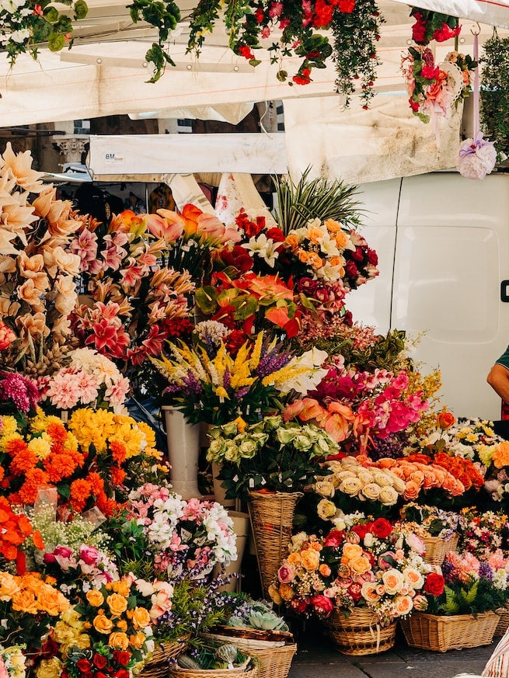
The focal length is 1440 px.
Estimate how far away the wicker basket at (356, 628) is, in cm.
666.4
